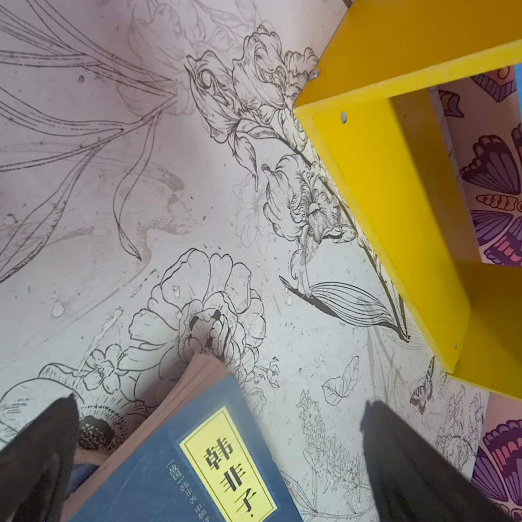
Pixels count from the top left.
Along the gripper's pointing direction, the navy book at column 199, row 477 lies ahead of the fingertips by 46 millimetres.
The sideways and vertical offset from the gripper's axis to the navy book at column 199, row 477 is 9 millimetres left and 110 millimetres down.
